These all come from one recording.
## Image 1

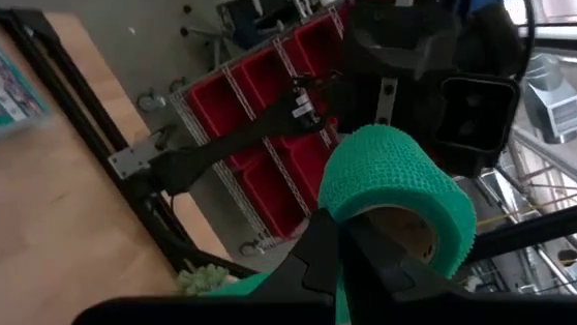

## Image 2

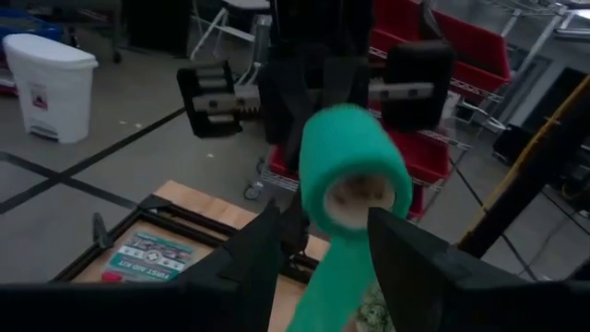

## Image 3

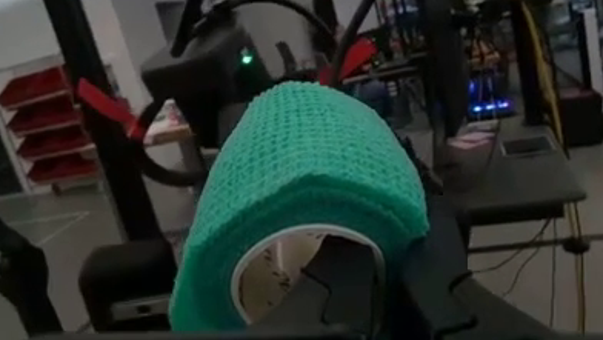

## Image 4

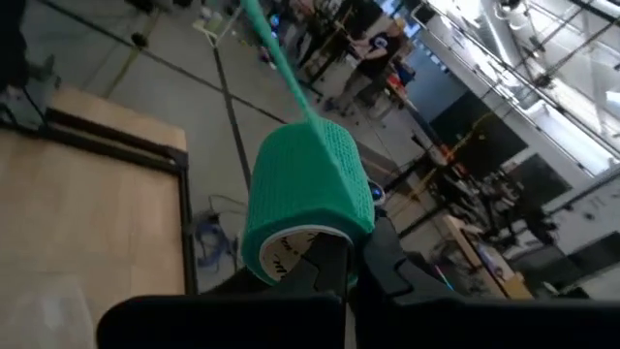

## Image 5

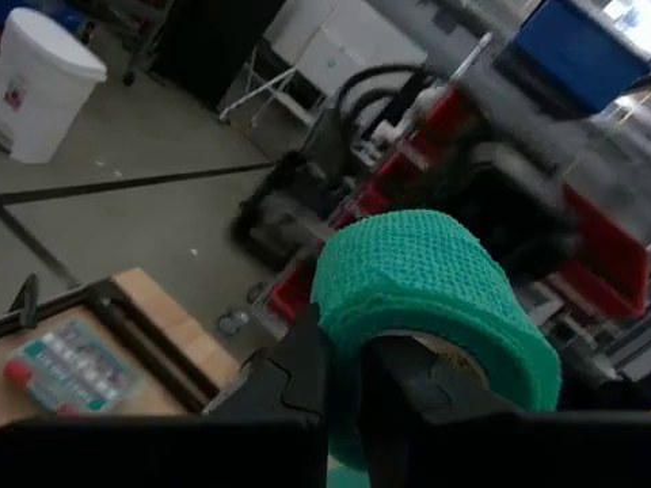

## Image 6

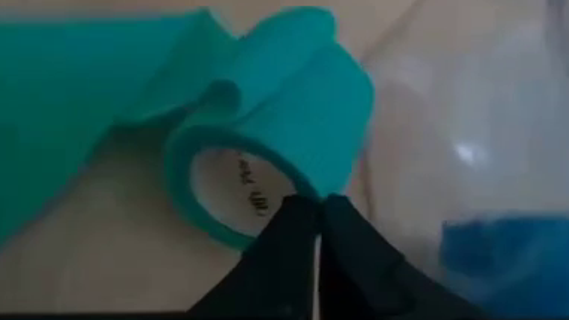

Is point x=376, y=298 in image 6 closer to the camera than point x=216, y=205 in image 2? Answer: yep
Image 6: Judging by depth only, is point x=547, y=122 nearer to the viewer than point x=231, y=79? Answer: nope
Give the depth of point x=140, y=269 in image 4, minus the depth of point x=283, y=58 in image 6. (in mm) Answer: 442
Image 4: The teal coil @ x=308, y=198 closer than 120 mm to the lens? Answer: yep
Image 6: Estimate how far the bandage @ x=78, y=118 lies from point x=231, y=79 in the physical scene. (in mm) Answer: 44
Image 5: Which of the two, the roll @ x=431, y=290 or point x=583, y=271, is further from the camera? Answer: point x=583, y=271
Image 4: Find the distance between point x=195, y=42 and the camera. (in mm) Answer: 3175
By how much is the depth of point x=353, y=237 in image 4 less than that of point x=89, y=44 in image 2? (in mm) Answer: 3705
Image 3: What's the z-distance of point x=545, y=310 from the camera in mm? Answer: 2027
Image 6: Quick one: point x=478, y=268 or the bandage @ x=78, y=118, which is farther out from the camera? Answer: point x=478, y=268
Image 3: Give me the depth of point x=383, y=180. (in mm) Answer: 87
